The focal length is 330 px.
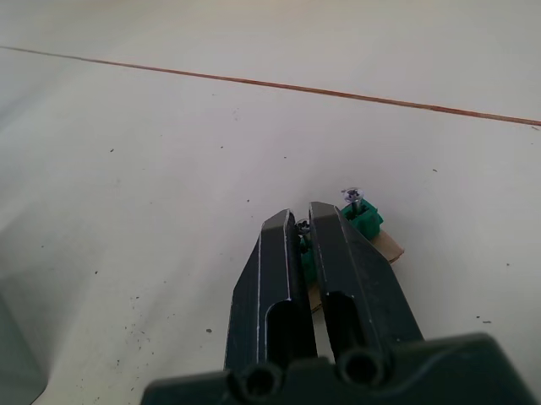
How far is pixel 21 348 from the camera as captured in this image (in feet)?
0.37

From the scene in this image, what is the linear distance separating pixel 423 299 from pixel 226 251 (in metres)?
0.07

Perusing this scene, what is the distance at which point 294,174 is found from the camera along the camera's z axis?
0.463ft

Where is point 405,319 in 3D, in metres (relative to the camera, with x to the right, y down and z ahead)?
(0.025, 0.022, 0.061)

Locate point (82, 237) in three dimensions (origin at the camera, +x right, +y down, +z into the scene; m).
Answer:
(-0.079, 0.016, 0.137)

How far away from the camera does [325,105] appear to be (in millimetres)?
168

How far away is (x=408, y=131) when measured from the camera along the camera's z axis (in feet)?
0.49

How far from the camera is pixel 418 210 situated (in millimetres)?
122

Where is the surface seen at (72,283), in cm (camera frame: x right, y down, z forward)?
(-7.5, 3.2, 12.5)

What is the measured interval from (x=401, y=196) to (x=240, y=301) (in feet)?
0.27

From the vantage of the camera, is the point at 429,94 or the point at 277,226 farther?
the point at 429,94

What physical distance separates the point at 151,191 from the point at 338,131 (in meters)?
0.09

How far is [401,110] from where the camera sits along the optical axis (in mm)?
160

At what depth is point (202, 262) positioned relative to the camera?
0.12 metres

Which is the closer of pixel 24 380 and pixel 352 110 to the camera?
pixel 24 380

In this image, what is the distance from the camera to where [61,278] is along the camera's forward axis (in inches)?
5.02

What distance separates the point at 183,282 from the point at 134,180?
60 mm

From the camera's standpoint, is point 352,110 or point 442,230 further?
point 352,110

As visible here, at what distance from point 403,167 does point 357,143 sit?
23 millimetres

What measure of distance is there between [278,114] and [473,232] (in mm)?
101

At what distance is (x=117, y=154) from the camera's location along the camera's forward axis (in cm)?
16.4
